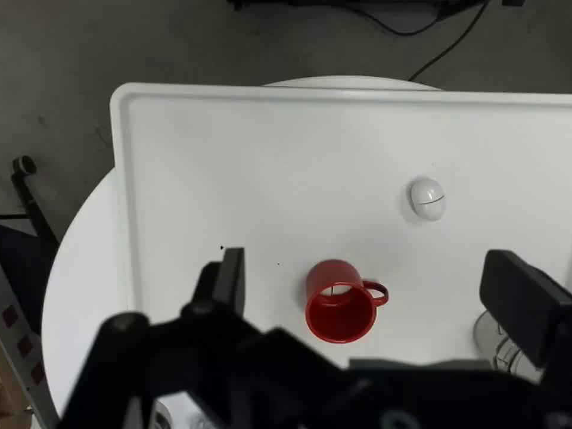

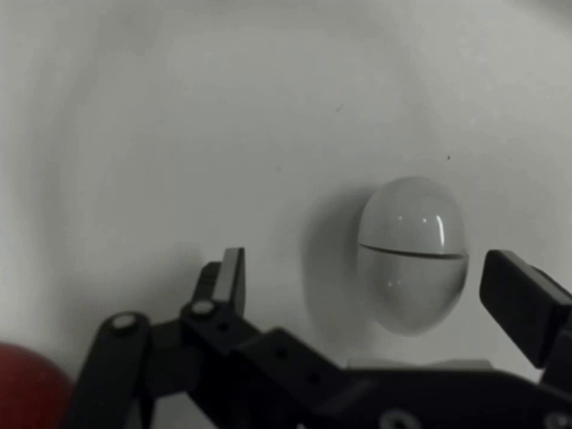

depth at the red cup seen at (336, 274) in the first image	0.60 meters
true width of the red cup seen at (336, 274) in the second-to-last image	0.11 meters
